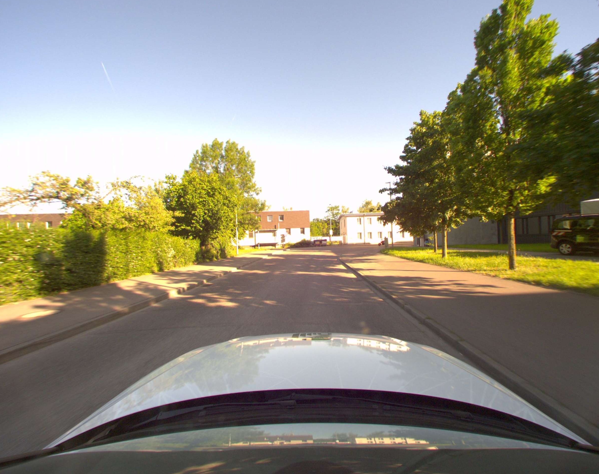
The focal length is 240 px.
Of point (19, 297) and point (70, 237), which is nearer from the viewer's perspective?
point (19, 297)

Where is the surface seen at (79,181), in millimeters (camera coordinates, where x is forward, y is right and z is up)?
(8606, -7464, 1839)

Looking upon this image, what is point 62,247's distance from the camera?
8.09m

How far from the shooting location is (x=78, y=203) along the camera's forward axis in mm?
9428

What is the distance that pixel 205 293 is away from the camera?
7.92 m

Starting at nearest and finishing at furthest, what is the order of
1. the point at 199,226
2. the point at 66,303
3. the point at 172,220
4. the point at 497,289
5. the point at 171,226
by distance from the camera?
the point at 497,289
the point at 66,303
the point at 172,220
the point at 171,226
the point at 199,226

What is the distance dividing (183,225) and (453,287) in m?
19.7

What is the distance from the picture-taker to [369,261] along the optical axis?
14201mm

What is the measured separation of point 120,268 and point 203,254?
8883 mm

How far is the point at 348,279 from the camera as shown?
30.9ft

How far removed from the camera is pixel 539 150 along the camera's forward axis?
14.5 ft

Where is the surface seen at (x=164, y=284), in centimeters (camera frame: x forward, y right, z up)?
(923, -500, -176)

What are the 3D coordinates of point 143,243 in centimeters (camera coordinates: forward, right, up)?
(1196, -746, -34)

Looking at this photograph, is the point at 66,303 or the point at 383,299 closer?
the point at 383,299

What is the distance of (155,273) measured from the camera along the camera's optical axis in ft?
41.8

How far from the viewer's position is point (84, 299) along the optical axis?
7.13m

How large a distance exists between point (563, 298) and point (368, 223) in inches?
1897

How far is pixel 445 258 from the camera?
1191 cm

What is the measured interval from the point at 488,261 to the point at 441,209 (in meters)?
2.94

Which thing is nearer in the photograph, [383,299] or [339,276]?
[383,299]

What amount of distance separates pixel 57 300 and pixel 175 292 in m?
2.92

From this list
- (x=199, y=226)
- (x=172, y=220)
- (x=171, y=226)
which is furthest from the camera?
(x=199, y=226)

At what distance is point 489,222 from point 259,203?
87.0ft
